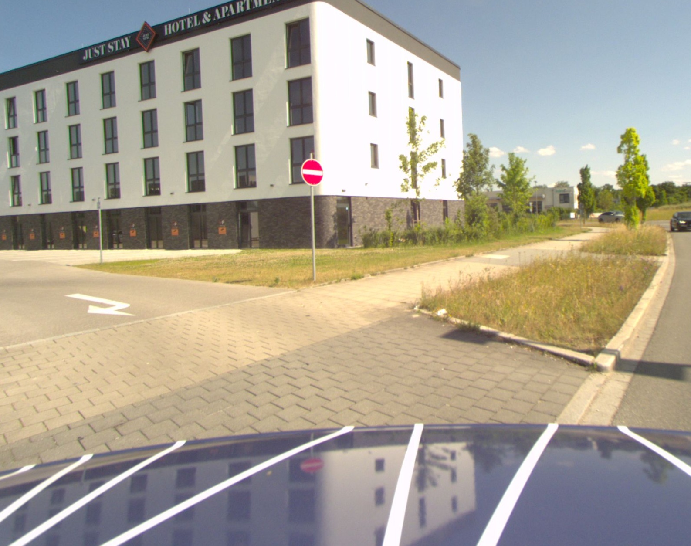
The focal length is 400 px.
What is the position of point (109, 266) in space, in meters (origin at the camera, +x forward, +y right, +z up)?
(19.78, -10.00, 0.46)

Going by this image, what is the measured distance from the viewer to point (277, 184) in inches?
902

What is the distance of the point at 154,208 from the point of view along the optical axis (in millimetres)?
27018

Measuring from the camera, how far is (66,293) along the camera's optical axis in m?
12.4

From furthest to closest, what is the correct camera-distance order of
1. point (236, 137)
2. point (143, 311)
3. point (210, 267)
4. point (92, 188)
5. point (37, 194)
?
1. point (37, 194)
2. point (92, 188)
3. point (236, 137)
4. point (210, 267)
5. point (143, 311)

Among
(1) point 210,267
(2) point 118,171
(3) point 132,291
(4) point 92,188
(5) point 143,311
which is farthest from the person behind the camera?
(4) point 92,188

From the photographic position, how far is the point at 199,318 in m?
7.17

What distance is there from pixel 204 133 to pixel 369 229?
1162 cm

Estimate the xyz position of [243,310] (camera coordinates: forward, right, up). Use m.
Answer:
(7.67, -1.71, -0.62)

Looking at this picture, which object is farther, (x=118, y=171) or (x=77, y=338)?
(x=118, y=171)

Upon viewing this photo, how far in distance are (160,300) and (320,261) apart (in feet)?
20.7

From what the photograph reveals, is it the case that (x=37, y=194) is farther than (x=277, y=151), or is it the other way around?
(x=37, y=194)

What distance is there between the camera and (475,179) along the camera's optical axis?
23.1m

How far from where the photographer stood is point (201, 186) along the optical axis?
1051 inches

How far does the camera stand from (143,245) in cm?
2971

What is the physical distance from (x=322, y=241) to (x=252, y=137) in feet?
24.7

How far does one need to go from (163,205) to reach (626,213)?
2824cm

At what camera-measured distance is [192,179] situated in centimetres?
2707

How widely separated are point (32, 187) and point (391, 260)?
35.0 metres

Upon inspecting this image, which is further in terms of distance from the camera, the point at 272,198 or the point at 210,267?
the point at 272,198

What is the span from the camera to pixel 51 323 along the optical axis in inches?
311

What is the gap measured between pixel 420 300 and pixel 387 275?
261 centimetres

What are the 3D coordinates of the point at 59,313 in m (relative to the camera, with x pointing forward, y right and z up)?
(9.00, -5.34, -0.70)
